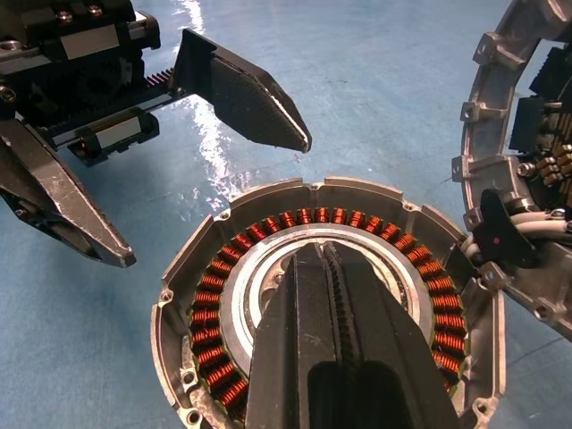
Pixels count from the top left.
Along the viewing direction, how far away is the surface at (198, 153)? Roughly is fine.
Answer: About 208 millimetres
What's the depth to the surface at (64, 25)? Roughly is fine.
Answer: About 109 millimetres
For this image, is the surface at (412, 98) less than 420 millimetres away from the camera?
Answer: Yes
